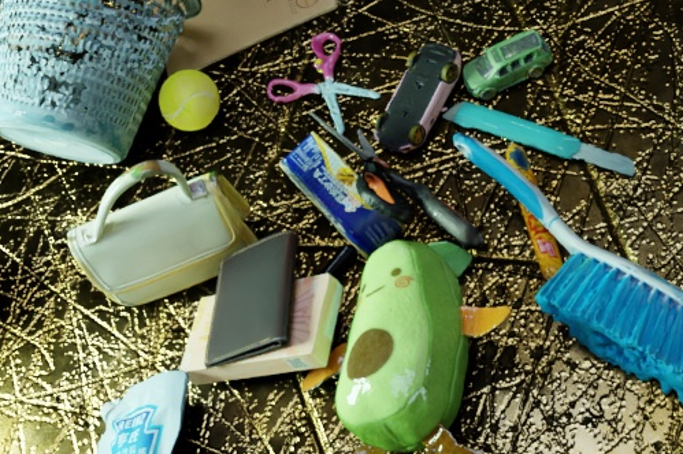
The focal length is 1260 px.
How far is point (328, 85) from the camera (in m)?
1.321
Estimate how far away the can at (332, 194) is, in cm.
121.1
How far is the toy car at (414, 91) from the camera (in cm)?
126.3
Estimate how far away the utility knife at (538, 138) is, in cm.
120.4
